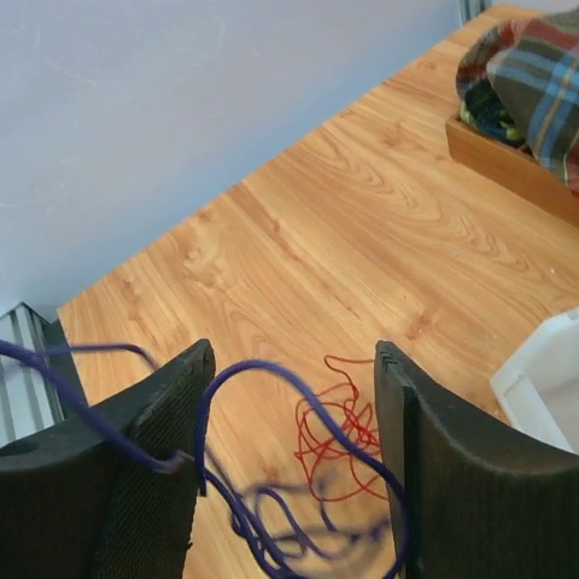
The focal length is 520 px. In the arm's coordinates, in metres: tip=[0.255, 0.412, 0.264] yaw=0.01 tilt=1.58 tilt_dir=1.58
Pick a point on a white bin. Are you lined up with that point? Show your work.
White bin: pixel (574, 395)
Where the gripper would land if lowered vertically: (424, 562)
Gap right in the image ≈ 0.119 m
Gap up in the image ≈ 0.096 m
Image right, in the arm's axes = (cos(yaw), sin(yaw)) = (cos(0.01), sin(0.01)) = (1.000, 0.010)
Image up, in the arm's axes = (-sin(yaw), cos(yaw)) = (-0.010, 1.000)
Move = gap right × image right + gap up × image up = 0.119 × (1.000, 0.010) + 0.096 × (-0.010, 1.000) = (0.118, 0.097) m
Goal = tip + move = (0.255, 0.412) + (0.118, 0.097) = (0.373, 0.509) m
Length of the move = √(0.118² + 0.097²) = 0.153 m
Lined up (within 0.02 m)? 0.153 ≥ 0.02, so no
